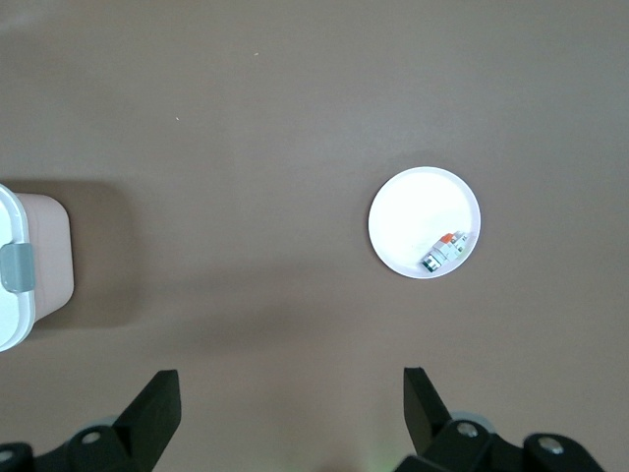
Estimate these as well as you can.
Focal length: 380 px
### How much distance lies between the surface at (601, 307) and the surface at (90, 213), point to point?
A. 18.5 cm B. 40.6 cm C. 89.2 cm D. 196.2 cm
C

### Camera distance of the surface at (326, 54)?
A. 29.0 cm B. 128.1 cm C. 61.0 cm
C

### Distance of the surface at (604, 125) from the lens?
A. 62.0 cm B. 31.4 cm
A

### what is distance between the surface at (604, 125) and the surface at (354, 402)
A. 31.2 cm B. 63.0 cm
B

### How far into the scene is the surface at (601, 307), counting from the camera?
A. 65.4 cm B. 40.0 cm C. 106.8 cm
A

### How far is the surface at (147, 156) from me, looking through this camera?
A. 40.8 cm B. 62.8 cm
B

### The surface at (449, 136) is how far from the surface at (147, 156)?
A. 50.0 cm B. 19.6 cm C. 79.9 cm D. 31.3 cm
A

